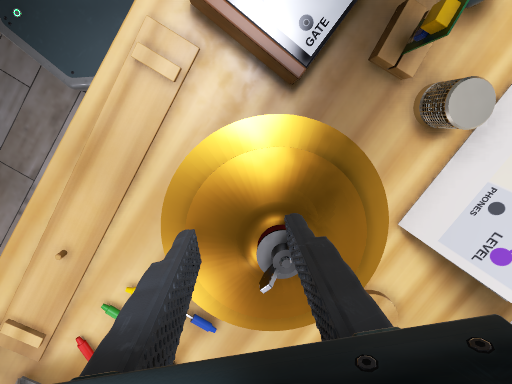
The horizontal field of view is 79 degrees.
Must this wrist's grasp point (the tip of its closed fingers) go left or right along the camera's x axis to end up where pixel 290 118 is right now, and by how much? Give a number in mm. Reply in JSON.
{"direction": "right", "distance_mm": 37}

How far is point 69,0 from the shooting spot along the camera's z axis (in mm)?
802

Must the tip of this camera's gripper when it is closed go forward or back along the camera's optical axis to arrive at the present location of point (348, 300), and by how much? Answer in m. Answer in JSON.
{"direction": "back", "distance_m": 0.102}

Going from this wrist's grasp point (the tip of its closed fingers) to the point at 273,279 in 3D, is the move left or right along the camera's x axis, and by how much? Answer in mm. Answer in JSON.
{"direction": "right", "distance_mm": 21}

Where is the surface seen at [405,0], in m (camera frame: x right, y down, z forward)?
(0.155, -0.198, 0.324)

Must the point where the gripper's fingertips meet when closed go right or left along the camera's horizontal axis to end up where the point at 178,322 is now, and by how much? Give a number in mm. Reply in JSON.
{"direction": "left", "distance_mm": 25}

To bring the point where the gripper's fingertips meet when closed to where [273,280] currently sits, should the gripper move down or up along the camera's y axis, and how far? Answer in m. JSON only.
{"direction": "down", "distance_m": 0.029}

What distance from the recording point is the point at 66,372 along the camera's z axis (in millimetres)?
408

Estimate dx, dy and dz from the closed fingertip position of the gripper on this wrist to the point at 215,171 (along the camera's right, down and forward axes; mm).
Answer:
(-22, -47, 36)

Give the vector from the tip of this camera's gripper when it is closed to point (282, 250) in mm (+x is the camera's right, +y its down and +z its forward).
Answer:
(27, 9, 8)

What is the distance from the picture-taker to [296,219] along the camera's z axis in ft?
0.619

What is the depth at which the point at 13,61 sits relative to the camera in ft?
3.495

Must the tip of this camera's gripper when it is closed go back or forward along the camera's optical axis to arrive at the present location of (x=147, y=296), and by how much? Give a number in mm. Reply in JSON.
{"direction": "back", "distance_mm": 81}

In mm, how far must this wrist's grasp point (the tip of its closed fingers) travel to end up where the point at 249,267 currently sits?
54

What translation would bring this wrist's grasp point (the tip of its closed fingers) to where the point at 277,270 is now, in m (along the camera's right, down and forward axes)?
(0.024, 0.023, 0.010)

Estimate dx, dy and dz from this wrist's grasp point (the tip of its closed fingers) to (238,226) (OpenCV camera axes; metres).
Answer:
(-0.005, -0.004, 0.040)

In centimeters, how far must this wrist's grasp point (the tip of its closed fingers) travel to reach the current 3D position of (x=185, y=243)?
4.1

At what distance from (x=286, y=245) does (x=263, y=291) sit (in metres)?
0.035
